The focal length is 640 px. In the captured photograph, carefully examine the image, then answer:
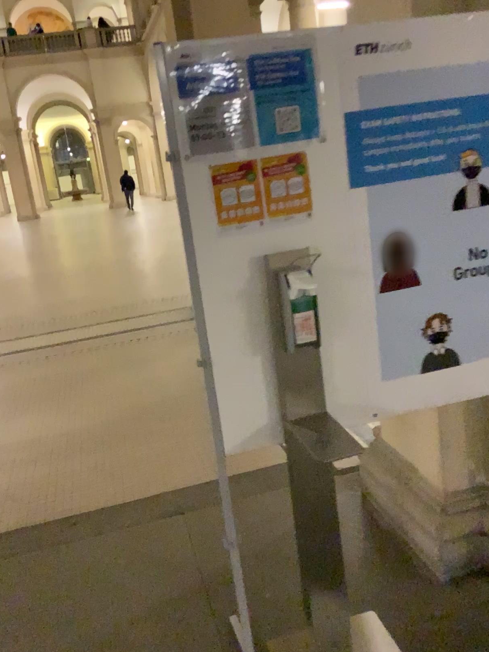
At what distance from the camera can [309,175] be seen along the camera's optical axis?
1.85m

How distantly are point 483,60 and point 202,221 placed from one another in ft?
3.18

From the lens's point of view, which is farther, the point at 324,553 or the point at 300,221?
the point at 324,553

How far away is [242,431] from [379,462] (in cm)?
113

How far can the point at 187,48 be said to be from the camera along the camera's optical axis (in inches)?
66.3

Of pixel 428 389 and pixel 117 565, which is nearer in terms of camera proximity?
pixel 428 389

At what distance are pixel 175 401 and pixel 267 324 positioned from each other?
2.82 m

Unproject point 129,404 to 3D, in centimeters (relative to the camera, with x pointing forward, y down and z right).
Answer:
(466, 56, -83)

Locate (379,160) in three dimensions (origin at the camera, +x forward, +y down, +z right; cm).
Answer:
(188, -49, 40)

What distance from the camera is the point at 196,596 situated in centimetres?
251

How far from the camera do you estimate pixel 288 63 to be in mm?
1755

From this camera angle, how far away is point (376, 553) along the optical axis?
8.65 feet

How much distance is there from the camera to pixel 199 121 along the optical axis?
1.73 metres

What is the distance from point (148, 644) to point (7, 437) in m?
2.35

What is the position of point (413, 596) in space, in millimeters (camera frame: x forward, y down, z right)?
(2362, 967, 604)

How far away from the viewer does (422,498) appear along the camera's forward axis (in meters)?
2.53

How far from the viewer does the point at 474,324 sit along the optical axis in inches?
82.6

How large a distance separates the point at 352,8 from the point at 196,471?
238cm

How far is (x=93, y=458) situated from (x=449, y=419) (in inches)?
86.2

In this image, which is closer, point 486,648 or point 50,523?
point 486,648

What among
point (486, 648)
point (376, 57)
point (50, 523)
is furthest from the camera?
point (50, 523)

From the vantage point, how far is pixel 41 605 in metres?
2.58

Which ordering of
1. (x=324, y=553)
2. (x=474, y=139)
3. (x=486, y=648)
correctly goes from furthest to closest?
(x=324, y=553) → (x=486, y=648) → (x=474, y=139)
